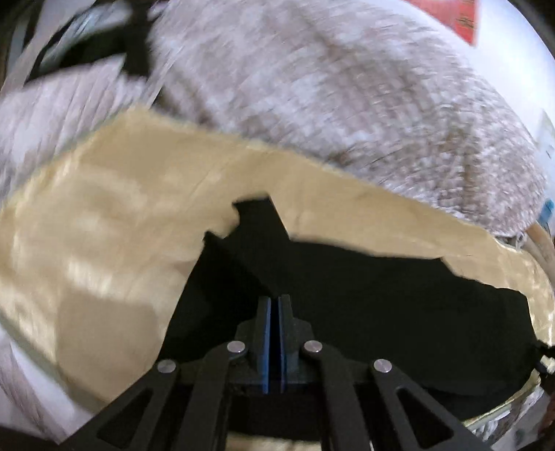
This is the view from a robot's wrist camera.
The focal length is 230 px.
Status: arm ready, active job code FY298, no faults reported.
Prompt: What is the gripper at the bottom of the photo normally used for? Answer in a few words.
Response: Grasping and holding objects

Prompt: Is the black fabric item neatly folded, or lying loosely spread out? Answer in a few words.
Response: Loosely spread out

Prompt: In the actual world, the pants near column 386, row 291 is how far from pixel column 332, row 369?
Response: 17.4 cm

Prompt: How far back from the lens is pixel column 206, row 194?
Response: 28.5 cm

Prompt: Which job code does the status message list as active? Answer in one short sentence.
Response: The active job code is FY298.

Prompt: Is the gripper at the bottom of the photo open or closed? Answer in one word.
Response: Closed

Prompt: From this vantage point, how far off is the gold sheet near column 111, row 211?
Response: 20.6 cm

